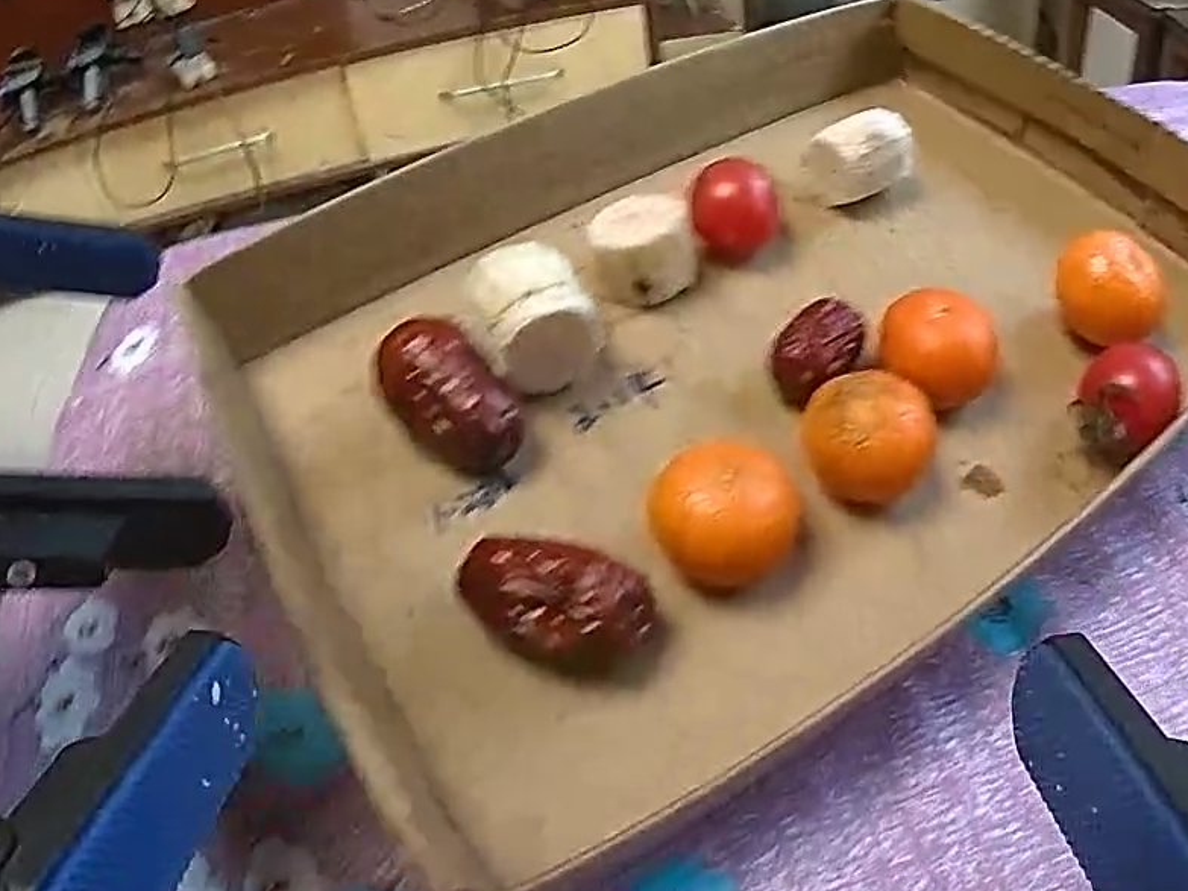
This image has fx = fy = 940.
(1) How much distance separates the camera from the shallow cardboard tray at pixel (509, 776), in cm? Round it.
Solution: Its depth is about 18 cm.
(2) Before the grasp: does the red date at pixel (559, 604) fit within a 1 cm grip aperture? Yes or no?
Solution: no
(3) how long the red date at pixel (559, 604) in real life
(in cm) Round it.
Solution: It's about 5 cm long.
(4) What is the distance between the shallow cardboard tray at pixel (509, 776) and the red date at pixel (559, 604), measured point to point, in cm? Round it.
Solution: Close to 4 cm.
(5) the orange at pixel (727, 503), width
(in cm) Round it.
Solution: roughly 3 cm
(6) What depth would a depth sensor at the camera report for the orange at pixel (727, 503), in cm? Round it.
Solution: It's 20 cm away.
